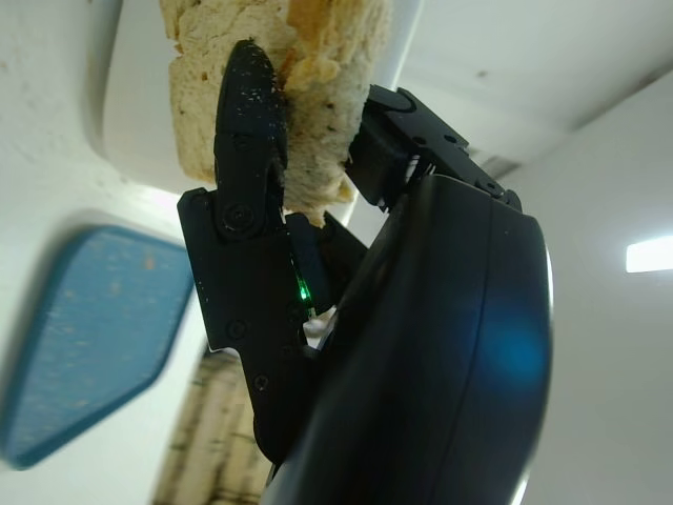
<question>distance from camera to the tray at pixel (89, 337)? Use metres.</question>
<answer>0.238 m</answer>
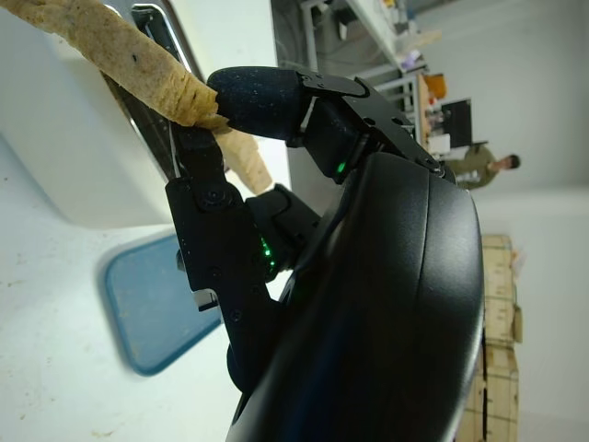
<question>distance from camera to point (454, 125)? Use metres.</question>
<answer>3.737 m</answer>
